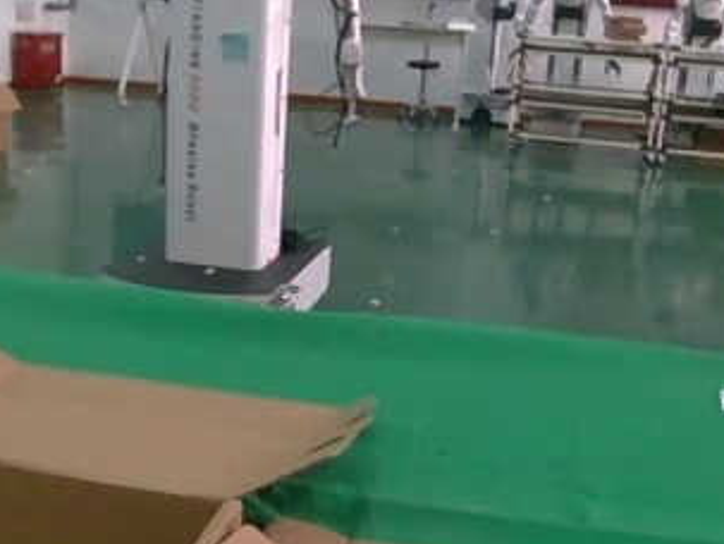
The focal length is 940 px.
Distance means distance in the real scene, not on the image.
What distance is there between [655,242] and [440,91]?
2.865m

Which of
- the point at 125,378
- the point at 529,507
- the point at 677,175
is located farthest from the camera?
the point at 677,175

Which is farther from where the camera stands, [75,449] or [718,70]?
[718,70]

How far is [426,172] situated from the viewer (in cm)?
524.0

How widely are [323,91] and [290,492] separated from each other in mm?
5985

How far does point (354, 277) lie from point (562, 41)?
3317 millimetres

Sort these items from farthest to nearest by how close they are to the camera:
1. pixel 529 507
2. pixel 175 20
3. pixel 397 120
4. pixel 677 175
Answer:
pixel 397 120 → pixel 677 175 → pixel 175 20 → pixel 529 507

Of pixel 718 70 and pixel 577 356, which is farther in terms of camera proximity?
pixel 718 70

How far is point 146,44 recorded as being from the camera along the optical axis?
23.008 ft

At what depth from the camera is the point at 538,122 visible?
641.1cm

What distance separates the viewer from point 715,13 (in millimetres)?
5821

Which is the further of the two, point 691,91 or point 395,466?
point 691,91

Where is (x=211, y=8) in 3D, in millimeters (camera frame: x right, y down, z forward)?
(-390, -686, 2438)

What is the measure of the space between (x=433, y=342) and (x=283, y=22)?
1960mm

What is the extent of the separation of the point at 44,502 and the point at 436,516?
205mm

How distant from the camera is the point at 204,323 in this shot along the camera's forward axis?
0.789m

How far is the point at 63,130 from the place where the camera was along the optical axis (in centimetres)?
593.4

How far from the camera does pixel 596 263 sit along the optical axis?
12.570 feet

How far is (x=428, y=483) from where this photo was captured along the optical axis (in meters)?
0.552

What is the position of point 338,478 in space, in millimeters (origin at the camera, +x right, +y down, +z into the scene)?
(-14, 122, 551)

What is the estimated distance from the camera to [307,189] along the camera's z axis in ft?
15.433

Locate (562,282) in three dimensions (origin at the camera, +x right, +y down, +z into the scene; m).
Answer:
(0.768, 0.042, 3.573)

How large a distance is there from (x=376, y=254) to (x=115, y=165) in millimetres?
1984
